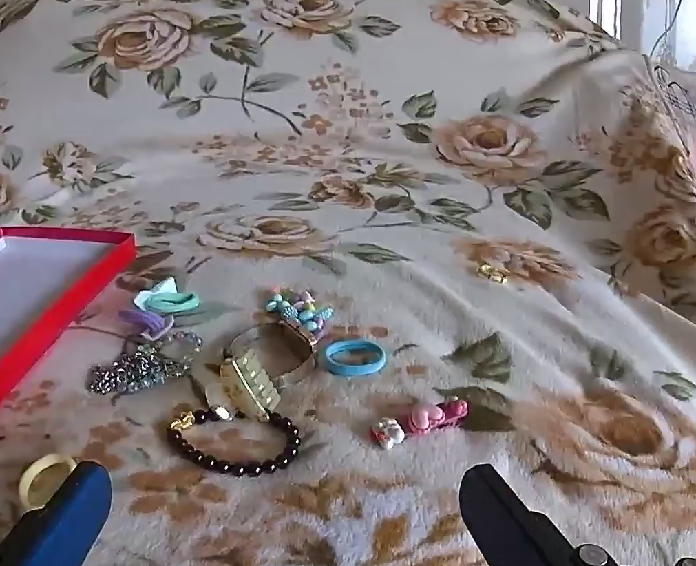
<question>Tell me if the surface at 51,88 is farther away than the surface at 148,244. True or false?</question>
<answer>True.</answer>
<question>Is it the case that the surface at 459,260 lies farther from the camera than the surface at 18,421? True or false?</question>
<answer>True.</answer>
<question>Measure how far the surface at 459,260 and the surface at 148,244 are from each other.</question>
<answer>The distance from the surface at 459,260 to the surface at 148,244 is 28.2 centimeters.</answer>
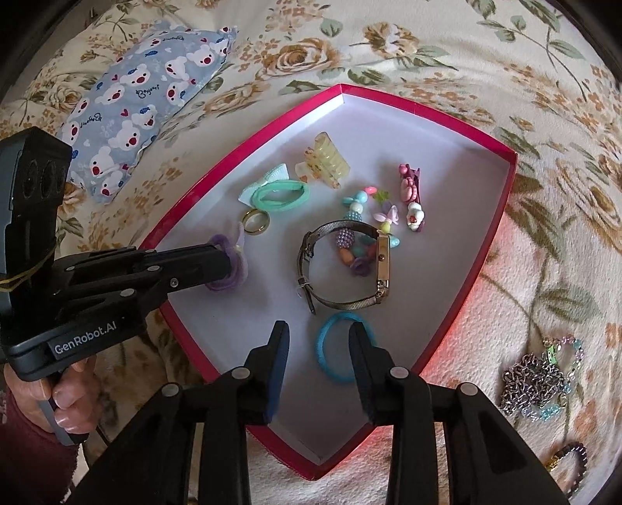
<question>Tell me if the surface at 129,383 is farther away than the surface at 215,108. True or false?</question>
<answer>False.</answer>
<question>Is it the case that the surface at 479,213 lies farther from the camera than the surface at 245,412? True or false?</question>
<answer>True.</answer>
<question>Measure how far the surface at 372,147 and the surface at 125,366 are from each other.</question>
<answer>The distance from the surface at 372,147 to the surface at 125,366 is 30.1 centimeters.</answer>
